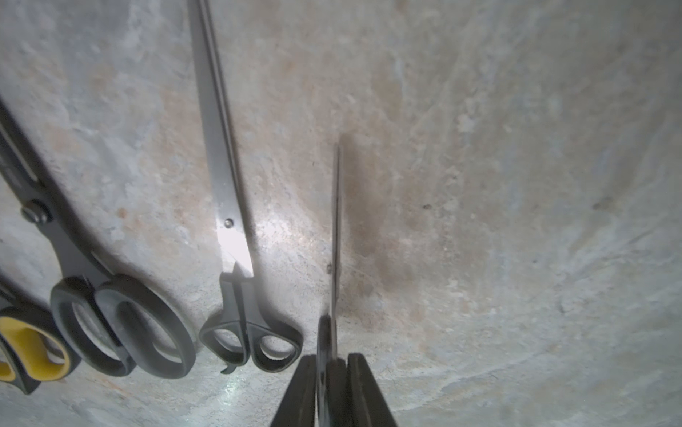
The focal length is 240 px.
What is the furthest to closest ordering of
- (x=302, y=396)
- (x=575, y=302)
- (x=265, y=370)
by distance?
(x=265, y=370), (x=575, y=302), (x=302, y=396)

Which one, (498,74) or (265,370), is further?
(265,370)

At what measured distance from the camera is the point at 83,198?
0.326 ft

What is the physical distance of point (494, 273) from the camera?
0.333 ft

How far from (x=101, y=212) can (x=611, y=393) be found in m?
0.260

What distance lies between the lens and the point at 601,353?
116 mm

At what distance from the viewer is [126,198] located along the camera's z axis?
9.8 cm

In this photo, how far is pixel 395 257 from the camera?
10.1 centimetres

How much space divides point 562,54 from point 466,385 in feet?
0.471

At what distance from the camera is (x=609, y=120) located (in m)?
0.076

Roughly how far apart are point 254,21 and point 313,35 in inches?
0.67

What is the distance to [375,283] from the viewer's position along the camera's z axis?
0.354 feet

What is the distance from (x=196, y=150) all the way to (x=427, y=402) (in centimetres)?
17.3

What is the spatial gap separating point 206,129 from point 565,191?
0.407 feet

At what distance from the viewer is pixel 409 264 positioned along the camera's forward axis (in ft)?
0.336

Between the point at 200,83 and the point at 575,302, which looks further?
the point at 575,302

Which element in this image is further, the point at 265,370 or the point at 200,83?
the point at 265,370

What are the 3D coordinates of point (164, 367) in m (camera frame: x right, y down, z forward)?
(-0.105, 0.084, 0.136)

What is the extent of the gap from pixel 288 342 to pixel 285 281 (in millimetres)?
35

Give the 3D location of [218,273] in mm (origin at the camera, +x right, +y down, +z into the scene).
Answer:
(-58, 27, 112)

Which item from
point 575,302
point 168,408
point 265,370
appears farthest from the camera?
point 168,408

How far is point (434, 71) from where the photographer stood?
7.3cm

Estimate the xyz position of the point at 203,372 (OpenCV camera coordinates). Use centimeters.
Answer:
(-8.8, 9.5, 14.8)
